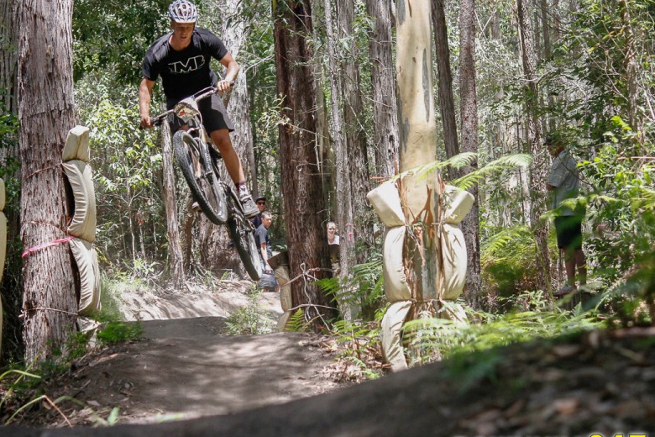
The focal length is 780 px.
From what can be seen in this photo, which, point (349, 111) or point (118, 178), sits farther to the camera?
point (118, 178)

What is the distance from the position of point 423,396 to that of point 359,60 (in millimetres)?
11543

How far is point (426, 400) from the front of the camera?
8.00ft

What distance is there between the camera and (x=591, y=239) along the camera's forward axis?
929 cm

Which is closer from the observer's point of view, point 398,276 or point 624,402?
point 624,402

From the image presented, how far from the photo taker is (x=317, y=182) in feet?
28.2

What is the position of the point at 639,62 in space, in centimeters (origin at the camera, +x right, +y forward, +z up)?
(365, 915, 183)

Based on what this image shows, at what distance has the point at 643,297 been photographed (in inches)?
101

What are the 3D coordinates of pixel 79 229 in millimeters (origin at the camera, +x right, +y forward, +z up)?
(-2243, 6991, -103)

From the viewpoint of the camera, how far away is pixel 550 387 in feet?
7.37

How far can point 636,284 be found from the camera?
2962 millimetres

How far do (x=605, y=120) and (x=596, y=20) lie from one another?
130cm

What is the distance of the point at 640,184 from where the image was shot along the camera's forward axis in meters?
7.14

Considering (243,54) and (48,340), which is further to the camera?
(243,54)

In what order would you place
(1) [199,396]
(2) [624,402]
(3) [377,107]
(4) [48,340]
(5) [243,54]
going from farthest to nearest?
(5) [243,54] > (3) [377,107] > (4) [48,340] > (1) [199,396] > (2) [624,402]

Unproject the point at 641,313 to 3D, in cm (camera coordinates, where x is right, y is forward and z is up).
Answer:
(110, 275, -33)

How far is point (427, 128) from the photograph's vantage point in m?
5.83

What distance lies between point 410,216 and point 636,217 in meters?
2.39

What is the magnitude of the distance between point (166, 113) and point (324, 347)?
10.1ft

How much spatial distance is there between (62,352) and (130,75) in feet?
28.4

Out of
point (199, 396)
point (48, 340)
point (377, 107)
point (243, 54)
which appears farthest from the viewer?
point (243, 54)

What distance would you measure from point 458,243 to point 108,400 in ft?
9.08

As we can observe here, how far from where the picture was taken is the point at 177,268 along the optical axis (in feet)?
64.2
